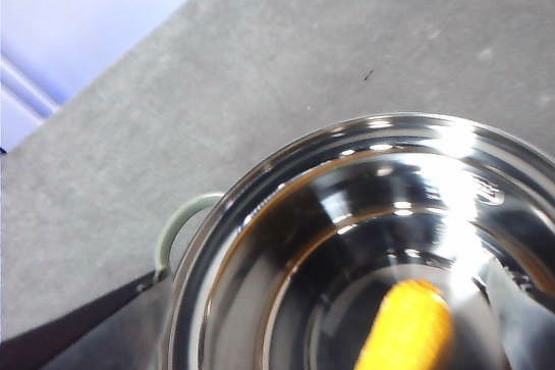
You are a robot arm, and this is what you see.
Keeping the steamer at [265, 253] visible while masking the corn at [402, 356], from which side of the image should a card slide in: left or right?
right
To increase the gap between the steamer at [265, 253] and the corn at [402, 356] by moving only the steamer at [265, 253], do I sweep it right or left in the image?
left
